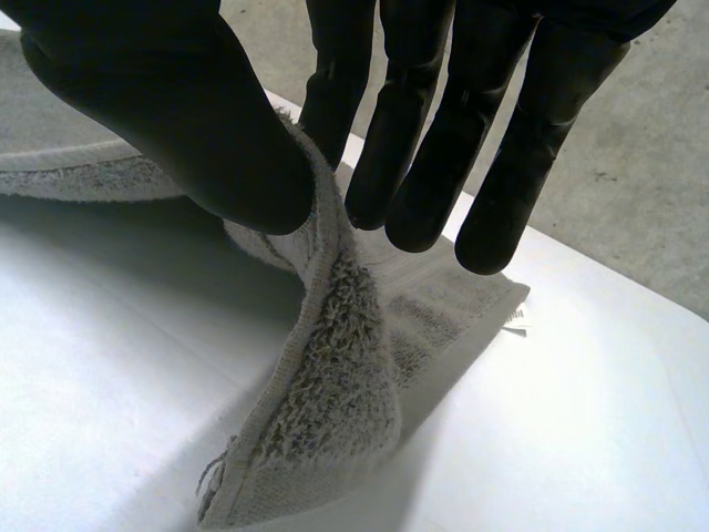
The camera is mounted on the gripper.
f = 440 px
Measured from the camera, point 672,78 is 52.9 cm away.
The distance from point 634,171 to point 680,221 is 9.0 cm.
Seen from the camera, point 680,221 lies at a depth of 57.6 cm.
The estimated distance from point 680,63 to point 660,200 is 16.7 cm.
